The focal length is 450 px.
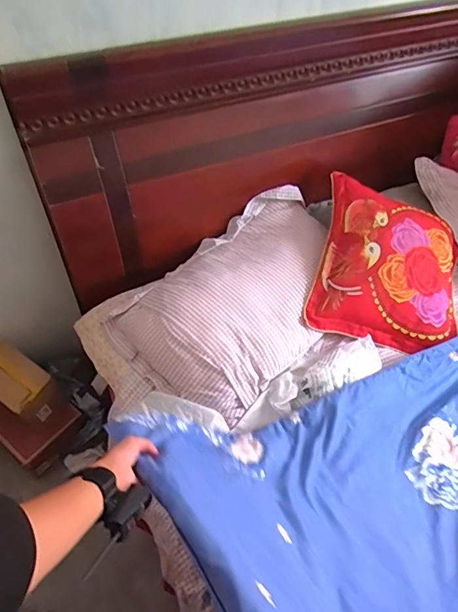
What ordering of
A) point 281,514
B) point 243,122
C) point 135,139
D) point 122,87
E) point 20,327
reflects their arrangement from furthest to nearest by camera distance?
point 20,327 > point 243,122 > point 135,139 > point 122,87 > point 281,514

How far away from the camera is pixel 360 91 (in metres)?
1.232

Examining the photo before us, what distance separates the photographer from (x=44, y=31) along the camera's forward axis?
33.78 inches

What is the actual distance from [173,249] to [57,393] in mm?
605

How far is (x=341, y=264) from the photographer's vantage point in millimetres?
1144

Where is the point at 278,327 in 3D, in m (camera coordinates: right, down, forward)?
(0.119, 0.051, 1.076)

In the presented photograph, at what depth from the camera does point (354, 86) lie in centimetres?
121.6

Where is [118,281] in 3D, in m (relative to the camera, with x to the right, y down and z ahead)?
(-0.316, -0.070, 1.277)

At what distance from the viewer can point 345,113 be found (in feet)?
4.125

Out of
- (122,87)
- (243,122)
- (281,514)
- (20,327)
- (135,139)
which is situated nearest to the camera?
(281,514)

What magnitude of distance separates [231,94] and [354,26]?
362 millimetres

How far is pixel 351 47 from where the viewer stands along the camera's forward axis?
3.723 feet

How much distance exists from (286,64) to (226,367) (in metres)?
0.747

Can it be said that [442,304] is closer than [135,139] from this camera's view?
No

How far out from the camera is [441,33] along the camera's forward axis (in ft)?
4.043

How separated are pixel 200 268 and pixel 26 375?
0.596 m

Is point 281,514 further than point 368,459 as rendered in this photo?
No

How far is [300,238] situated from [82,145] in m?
0.595

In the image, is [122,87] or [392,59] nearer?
[122,87]

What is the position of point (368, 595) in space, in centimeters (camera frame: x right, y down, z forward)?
(19.7, 40.7, 63.1)

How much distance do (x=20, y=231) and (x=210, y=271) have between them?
0.460 m

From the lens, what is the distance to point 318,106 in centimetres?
120.9

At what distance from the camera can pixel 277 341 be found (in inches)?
41.96
